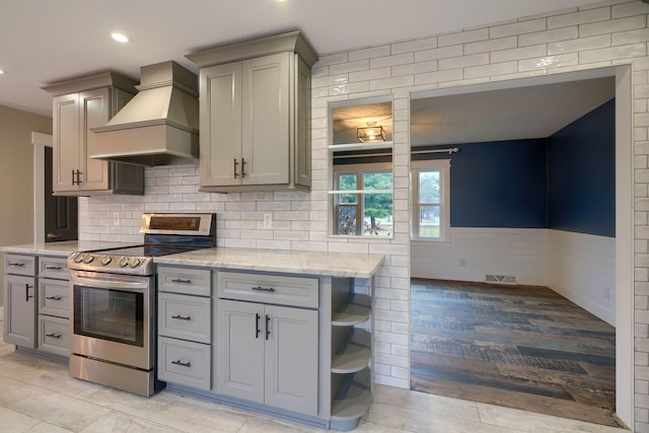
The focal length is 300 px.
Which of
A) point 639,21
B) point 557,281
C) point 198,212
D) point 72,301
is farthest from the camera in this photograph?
point 557,281

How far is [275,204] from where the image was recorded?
2.50m

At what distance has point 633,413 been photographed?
1711mm

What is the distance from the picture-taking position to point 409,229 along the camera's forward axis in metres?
2.15

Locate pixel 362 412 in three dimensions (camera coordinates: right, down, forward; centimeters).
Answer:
(21, 110, 170)

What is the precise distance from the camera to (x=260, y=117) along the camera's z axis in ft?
7.02

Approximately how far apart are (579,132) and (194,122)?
4.73 metres

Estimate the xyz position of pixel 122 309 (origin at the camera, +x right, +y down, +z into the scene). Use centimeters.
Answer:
(-138, 64, 207)

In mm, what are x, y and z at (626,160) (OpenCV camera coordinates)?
(1739, -322, 1744)

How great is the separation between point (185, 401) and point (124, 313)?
71 cm

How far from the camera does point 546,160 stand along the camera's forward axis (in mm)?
4996

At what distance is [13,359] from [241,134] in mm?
2703

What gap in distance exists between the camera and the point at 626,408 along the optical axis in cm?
176

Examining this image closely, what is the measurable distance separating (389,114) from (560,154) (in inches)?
113

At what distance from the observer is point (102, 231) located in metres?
3.16

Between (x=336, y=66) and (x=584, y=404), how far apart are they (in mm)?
2864

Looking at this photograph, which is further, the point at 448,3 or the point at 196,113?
the point at 196,113

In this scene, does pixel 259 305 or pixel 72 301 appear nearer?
pixel 259 305

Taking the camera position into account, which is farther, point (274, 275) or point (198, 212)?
point (198, 212)

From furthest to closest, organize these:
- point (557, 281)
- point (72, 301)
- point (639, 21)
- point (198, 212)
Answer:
1. point (557, 281)
2. point (198, 212)
3. point (72, 301)
4. point (639, 21)

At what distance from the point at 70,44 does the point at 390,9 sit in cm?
227

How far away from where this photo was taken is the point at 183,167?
2.80 m

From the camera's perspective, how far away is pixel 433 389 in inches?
83.7
